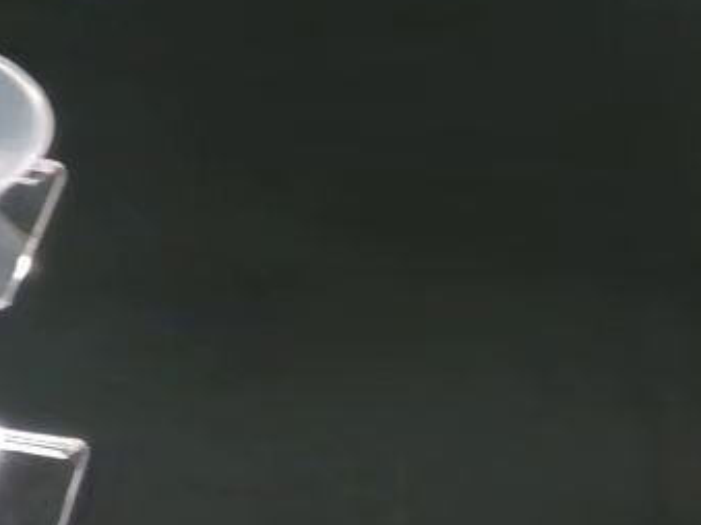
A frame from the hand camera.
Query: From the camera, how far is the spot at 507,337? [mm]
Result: 664
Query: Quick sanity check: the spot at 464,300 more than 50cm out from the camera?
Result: yes
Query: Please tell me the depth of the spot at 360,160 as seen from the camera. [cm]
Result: 76.3
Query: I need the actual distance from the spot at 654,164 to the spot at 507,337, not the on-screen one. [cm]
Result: 19.2
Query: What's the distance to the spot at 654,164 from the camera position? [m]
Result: 0.789
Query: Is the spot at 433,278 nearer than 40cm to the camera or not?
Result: no
